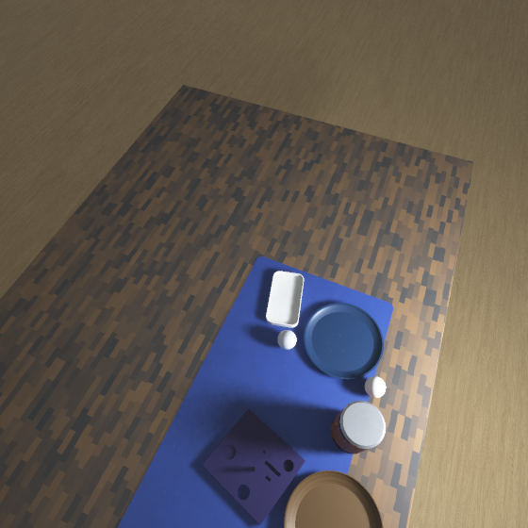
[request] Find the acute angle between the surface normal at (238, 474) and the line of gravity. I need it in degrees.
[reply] approx. 0°
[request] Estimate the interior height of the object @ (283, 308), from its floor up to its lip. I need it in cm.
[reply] approx. 1.0cm
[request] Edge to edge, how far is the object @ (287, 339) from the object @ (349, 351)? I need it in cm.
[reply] approx. 1.6cm
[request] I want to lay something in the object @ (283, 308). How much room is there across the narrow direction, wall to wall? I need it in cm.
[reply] approx. 6.7cm
